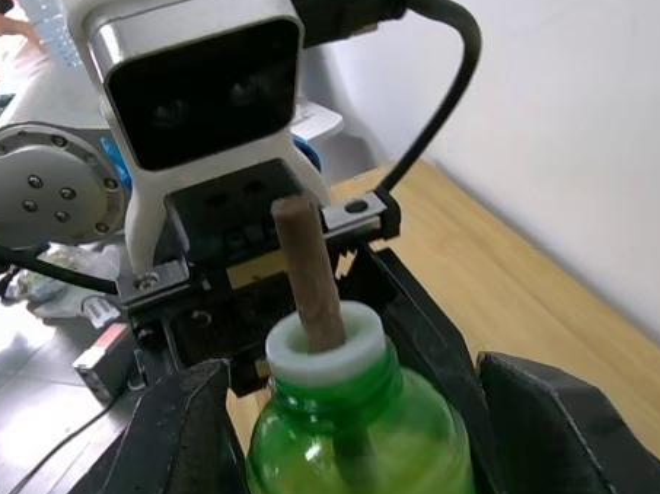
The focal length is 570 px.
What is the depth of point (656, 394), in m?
0.338
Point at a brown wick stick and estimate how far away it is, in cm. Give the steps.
Position in the image: (296, 214)
Opposite edges: (291, 196), (330, 349)
Span in pixels = sqrt((330 - 291)^2 + (349 - 196)^2) = 158 px
True span: about 2.6 cm
Depth = focal length * true span / span in pixels = 570 * 2.6 / 158 = 9.4 cm
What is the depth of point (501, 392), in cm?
9.3
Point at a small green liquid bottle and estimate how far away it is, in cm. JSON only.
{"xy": [360, 472], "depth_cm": 9.7}
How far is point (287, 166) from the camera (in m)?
0.158
